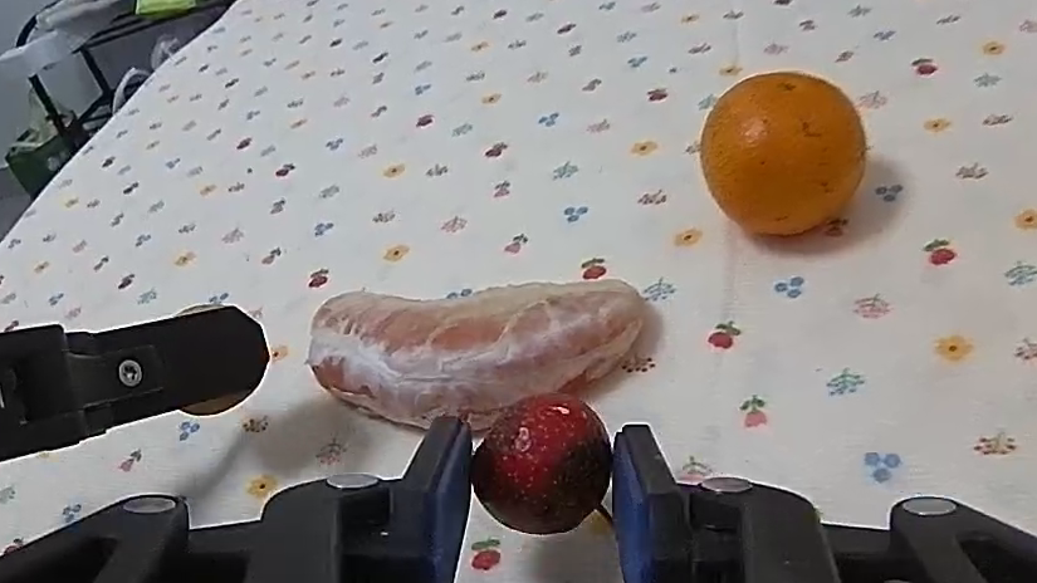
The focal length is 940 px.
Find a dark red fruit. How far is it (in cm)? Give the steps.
Pixel: (546, 455)
Edge pixels: (541, 396), (541, 533)
Size in the image = 533 - 396 = 137 px
True size ~ 2.0 cm
Depth = focal length * true size / size in the image = 940 * 2.0 / 137 = 13.7 cm
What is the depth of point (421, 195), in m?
0.300
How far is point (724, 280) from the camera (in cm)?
22.6
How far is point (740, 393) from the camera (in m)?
0.195
